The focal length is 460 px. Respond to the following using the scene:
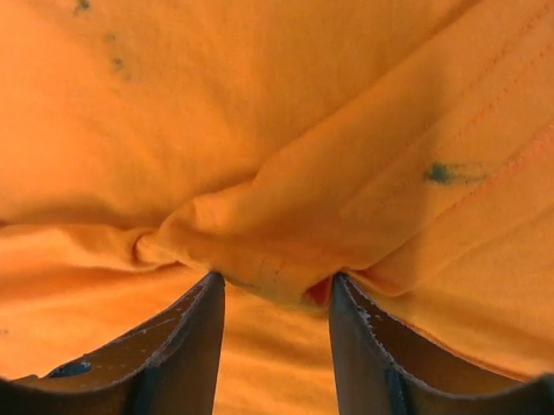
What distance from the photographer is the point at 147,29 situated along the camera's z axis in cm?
13.4

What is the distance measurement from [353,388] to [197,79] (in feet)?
0.312

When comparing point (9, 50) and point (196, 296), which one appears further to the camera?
point (9, 50)

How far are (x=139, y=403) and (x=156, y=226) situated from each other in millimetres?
106

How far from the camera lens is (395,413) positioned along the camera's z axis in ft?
0.201

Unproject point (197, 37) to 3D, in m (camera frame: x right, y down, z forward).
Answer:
(-0.022, -0.048, 0.131)

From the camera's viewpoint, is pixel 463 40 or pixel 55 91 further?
pixel 55 91

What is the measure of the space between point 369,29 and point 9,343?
0.203 m

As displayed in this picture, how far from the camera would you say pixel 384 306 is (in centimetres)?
14.5

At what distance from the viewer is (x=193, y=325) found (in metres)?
0.098

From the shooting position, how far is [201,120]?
14.1 centimetres

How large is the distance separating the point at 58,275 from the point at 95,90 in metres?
0.079

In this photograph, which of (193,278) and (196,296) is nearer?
(196,296)

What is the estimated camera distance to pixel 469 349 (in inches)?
5.54

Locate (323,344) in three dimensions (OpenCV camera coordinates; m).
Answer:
(0.017, 0.049, 0.161)

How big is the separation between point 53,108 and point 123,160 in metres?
0.029

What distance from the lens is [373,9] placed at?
0.380 ft

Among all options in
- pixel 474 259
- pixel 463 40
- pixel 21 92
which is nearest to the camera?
pixel 463 40

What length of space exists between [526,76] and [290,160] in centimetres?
6.5

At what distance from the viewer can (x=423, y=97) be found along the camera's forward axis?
11.9cm

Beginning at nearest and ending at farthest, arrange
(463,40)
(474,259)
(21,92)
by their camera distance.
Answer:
(463,40) → (474,259) → (21,92)

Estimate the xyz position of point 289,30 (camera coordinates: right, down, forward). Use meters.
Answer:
(0.003, -0.047, 0.123)

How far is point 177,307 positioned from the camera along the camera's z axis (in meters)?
0.110
